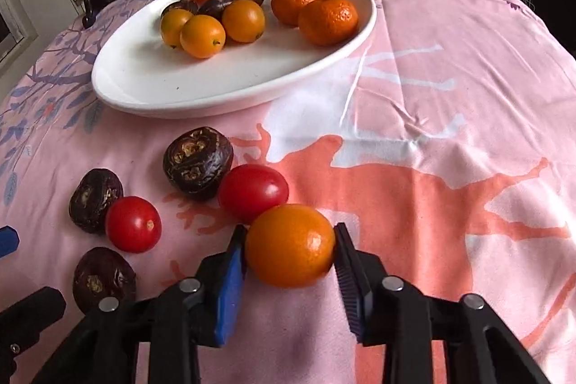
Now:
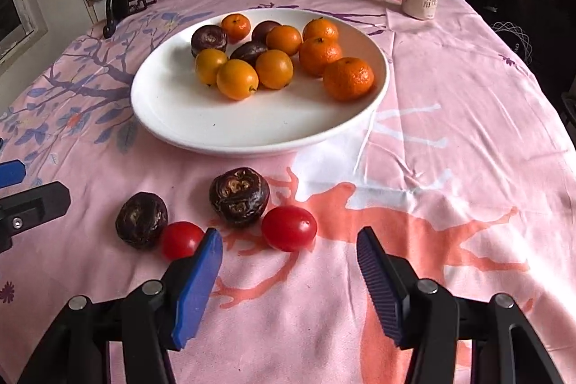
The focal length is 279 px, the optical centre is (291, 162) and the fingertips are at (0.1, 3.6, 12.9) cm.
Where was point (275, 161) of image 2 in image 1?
[242, 117]
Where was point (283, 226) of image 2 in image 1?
[244, 192]
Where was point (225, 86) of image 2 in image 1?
[189, 44]
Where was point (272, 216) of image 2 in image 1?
[231, 180]
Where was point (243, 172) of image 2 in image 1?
[200, 132]
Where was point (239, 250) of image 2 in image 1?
[198, 228]
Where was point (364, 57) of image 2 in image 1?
out of view
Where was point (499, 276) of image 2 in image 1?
[536, 245]
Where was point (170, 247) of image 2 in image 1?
[114, 227]
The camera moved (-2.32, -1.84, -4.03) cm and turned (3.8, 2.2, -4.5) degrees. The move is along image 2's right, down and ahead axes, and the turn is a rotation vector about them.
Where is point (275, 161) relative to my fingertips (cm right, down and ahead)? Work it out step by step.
In image 1: (242, 117)
Lens distortion: small
Corrected for the turn = (242, 117) rotated by (-3.8, -2.2, 4.5) degrees = (234, 131)
Disparity in x = 234 - 275 = -41 px
Pixels from centre = 234 - 291 = -57 px
Depth = (focal length * move right - pixels from centre * move ahead) / disparity = (279 * (-2.32) - (-57) * (-4.03)) / (-41) = (-647.28 - 229.71) / (-41) = -876.99 / (-41) = 21.4 cm
Right of the camera = (x - centre x) * depth / focal length = (275 - 291) * 21.4 / 279 = -1.2 cm
Down from the camera = (y - centre y) * depth / focal length = (161 - 162) * 21.4 / 279 = -0.1 cm
From the fingertips = (right, down, depth) - fingertips = (-1.2, -0.1, 21.4) - (0.1, 3.6, 12.9) = (-1.3, -3.7, 8.5) cm
Would the fingertips close on that exact spot? no
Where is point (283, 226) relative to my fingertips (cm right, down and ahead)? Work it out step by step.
In image 1: (244, 192)
Lens distortion: small
Corrected for the turn = (244, 192) rotated by (-3.8, -2.2, 4.5) degrees = (229, 207)
Disparity in x = 229 - 283 = -54 px
Pixels from centre = 229 - 291 = -62 px
Depth = (focal length * move right - pixels from centre * move ahead) / disparity = (279 * (-2.32) - (-62) * (-4.03)) / (-54) = (-647.28 - 249.86) / (-54) = -897.14 / (-54) = 16.6 cm
Right of the camera = (x - centre x) * depth / focal length = (283 - 291) * 16.6 / 279 = -0.5 cm
Down from the camera = (y - centre y) * depth / focal length = (226 - 162) * 16.6 / 279 = 3.8 cm
From the fingertips = (right, down, depth) - fingertips = (-0.5, 3.8, 16.6) - (0.1, 3.6, 12.9) = (-0.6, 0.2, 3.7) cm
Would the fingertips close on that exact spot? no
